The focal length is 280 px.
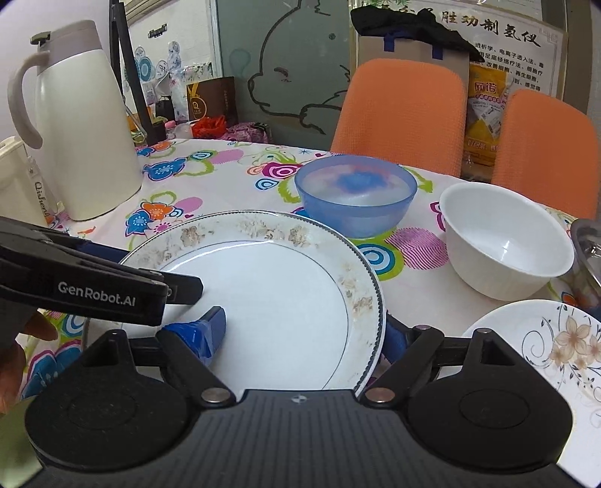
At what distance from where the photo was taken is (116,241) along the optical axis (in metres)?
0.24

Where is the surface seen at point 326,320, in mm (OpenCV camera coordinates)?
(13, 38, 140)

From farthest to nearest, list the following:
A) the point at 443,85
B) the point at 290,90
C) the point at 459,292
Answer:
1. the point at 290,90
2. the point at 443,85
3. the point at 459,292

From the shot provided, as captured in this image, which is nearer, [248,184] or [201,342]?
[201,342]

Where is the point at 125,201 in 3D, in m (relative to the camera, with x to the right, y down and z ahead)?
(-0.225, -0.057, 0.307)

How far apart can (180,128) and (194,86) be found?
26.9 cm

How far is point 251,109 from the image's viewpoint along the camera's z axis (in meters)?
1.46

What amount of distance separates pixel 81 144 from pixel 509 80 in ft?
4.28

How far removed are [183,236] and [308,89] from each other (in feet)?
4.35

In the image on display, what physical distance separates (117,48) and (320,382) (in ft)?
2.35

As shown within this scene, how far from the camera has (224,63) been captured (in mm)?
1350

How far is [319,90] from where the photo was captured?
4.041 feet

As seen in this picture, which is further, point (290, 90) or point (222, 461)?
point (290, 90)

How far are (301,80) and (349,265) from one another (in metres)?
1.37

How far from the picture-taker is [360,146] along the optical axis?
73.9 cm

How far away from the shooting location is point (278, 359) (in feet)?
0.42

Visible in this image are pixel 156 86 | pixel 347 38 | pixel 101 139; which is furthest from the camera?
pixel 156 86

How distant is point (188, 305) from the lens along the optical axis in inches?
6.51

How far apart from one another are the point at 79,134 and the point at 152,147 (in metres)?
0.28

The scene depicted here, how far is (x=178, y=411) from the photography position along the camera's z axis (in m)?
0.05

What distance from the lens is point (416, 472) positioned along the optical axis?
0.106ft

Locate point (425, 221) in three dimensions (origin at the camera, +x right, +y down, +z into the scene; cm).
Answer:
(11.5, -2.2, 24.1)

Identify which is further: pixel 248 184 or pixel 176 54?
pixel 176 54
